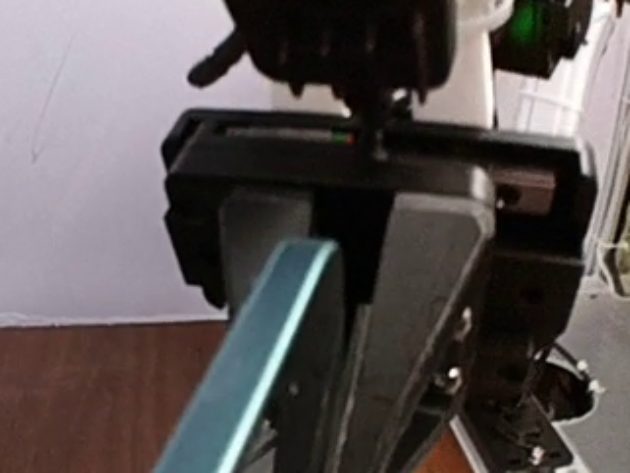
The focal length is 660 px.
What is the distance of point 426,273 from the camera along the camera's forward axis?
0.394ft

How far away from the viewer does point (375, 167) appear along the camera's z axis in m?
0.136

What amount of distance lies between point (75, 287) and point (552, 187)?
608 mm

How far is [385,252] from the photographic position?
123 millimetres

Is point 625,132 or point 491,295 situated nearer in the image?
point 491,295

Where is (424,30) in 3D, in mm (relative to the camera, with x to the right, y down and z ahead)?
(18, -32, 100)

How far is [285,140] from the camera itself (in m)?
0.147

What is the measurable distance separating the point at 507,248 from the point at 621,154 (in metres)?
0.634

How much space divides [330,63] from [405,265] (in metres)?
0.039

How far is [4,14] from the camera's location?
0.539 meters

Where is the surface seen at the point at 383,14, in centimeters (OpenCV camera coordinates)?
(1.1, -3.4, 9.9)

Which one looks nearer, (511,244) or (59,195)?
(511,244)

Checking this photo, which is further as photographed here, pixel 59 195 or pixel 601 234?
pixel 601 234

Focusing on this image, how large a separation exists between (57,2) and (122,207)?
211mm

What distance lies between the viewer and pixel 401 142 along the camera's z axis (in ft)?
0.476

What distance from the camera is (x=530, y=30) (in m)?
0.226

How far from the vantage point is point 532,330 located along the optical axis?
157 mm
